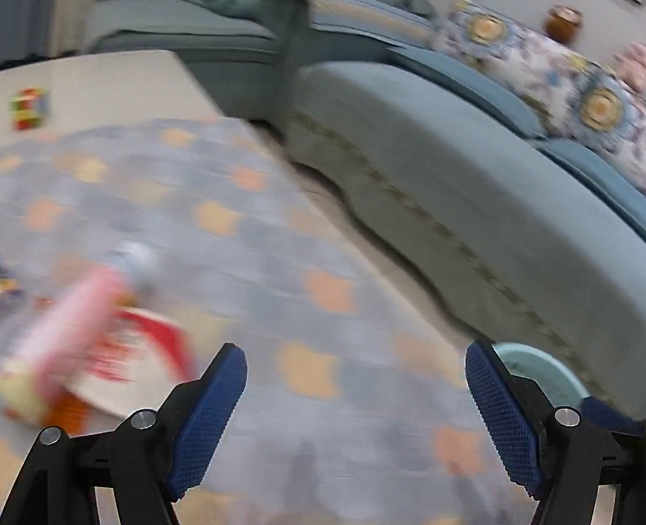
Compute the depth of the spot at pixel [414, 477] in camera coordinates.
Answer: about 9.0 inches
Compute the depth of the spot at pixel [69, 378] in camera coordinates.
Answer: about 7.3 inches
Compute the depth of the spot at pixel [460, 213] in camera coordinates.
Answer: about 32.2 inches
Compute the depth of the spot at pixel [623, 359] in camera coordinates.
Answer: about 22.2 inches
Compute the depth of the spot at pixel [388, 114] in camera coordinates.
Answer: about 35.3 inches
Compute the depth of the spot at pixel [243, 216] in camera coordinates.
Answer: about 15.5 inches
